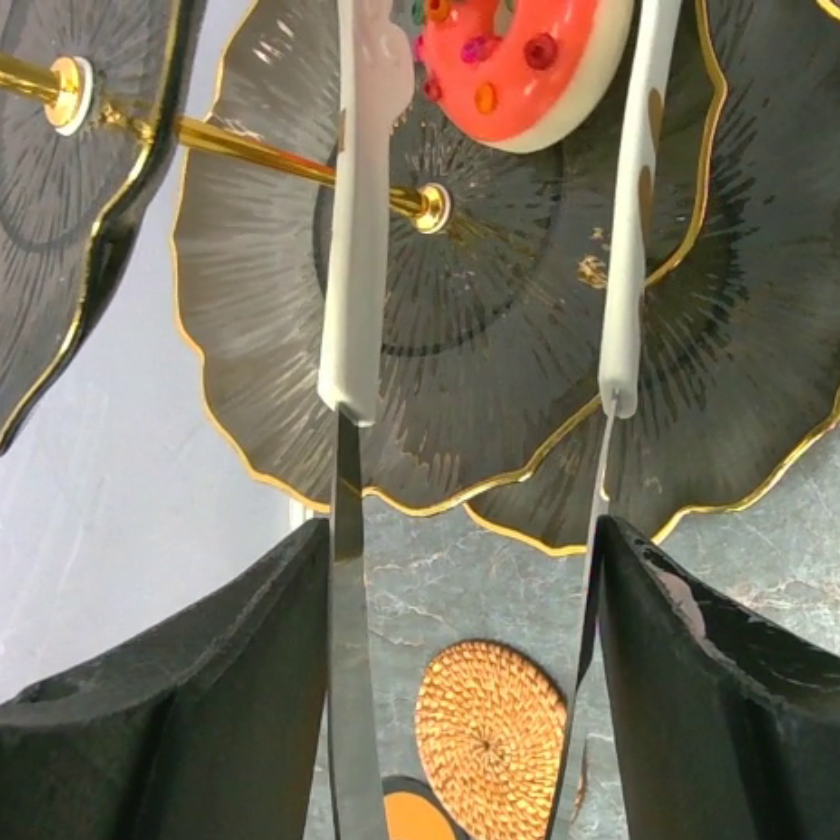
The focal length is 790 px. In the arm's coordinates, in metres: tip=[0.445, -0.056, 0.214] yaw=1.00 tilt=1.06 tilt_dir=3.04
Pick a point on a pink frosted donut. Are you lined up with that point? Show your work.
Pink frosted donut: pixel (518, 82)
Where the gripper would land if lowered straight down: (757, 492)
Error right in the image ≈ -0.019 m
Error up in the image ≈ 0.110 m
Image right, in the arm's axes = (cos(yaw), sin(yaw)) = (cos(1.00), sin(1.00)) = (0.540, 0.841)
Image up, in the arm's axes = (-sin(yaw), cos(yaw)) = (-0.841, 0.540)
Move = error right * image right + error up * image up = -0.019 * (0.540, 0.841) + 0.110 * (-0.841, 0.540) = (-0.103, 0.043) m
New position = tip + move = (0.445, -0.056) + (-0.103, 0.043) = (0.342, -0.013) m
Distance to move = sqrt((-0.103)^2 + 0.043^2) = 0.112 m
Lined up (within 0.02 m)? 0.112 >= 0.02, so no
